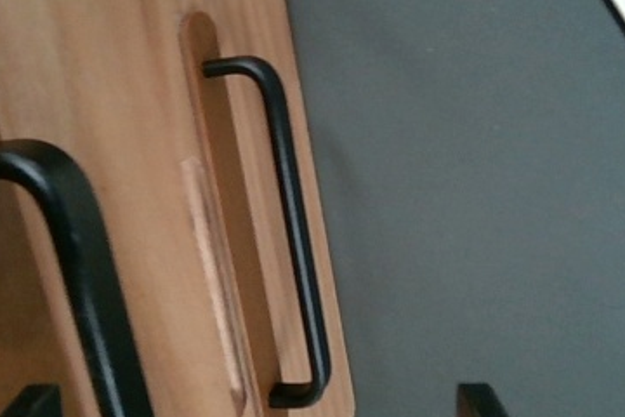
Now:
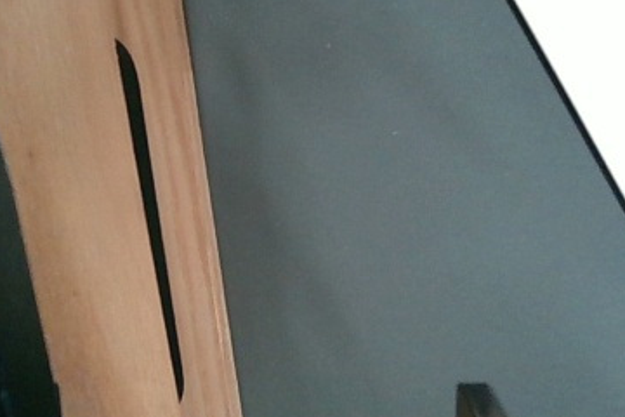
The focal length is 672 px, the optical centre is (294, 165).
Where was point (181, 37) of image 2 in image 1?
[288, 49]
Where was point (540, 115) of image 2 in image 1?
out of view
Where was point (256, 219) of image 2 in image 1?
[362, 215]
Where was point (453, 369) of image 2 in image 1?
[557, 347]
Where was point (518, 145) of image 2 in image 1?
[617, 135]
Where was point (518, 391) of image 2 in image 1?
[621, 366]
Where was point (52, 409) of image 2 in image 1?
on the gripper
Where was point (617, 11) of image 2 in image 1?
out of view
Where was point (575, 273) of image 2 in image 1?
out of view
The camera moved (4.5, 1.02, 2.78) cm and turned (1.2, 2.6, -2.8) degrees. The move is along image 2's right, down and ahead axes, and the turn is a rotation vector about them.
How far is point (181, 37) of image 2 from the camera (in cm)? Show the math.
In image 1: (288, 49)
Lens distortion: small
With the camera's turn undone = (288, 49) rotated by (-1.2, -2.6, 2.8) degrees = (263, 62)
Parallax in x = 263 − 181 = 82 px
Pixels from centre = 263 − 294 = -31 px
Depth = (focal length × move right − pixels from centre × move ahead) / parallax = (672 × 4.5 − (-31) × 2.78) / 82 = (3024 − (-86.18)) / 82 = 3110.18 / 82 = 37.9 cm
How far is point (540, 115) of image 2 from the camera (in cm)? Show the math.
In image 1: out of view, so can't triangulate
Depth ≈ 34.3 cm
